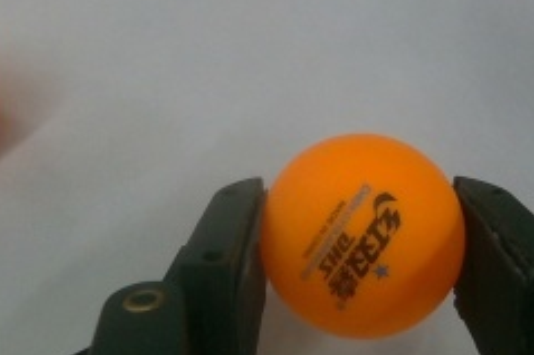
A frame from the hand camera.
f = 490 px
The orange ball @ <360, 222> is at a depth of 69 mm.
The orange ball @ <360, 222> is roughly 33 mm across.
